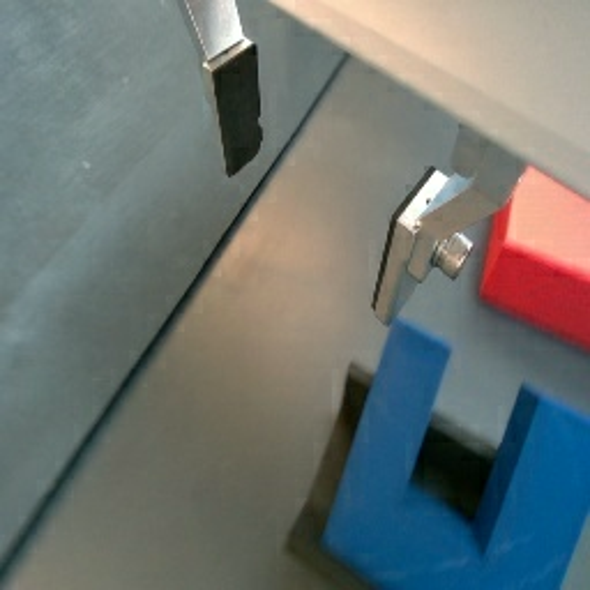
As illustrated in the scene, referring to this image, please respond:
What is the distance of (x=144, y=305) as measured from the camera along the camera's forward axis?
0.915ft

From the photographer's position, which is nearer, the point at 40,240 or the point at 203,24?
the point at 203,24

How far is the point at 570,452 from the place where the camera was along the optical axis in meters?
0.156

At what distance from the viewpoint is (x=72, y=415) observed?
0.240 metres

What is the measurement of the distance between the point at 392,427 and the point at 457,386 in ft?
0.369

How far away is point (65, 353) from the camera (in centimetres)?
24.3

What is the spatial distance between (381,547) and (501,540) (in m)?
0.055

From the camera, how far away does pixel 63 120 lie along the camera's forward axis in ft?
0.863

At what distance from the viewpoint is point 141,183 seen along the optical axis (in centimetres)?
29.1

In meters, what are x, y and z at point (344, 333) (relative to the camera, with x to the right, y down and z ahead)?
(0.045, 0.023, 0.289)

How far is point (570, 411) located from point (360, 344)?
0.144 metres

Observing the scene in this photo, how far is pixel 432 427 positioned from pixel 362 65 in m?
0.398

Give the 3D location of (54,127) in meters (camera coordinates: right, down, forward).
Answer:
(-0.170, -0.091, 0.258)

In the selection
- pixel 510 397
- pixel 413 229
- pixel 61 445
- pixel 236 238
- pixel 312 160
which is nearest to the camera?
pixel 413 229

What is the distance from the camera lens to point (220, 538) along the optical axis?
8.71 inches

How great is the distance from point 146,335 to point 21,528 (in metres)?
0.115

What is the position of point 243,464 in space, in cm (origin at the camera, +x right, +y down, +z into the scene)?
(-3.1, 8.6, 24.2)

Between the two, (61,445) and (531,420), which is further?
(61,445)

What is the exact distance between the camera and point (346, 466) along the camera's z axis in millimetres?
188

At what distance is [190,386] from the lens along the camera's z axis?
26.9 centimetres

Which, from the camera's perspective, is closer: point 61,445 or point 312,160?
point 61,445

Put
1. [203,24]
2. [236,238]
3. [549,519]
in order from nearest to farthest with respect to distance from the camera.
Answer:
[203,24] → [549,519] → [236,238]

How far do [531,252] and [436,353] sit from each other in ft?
0.448
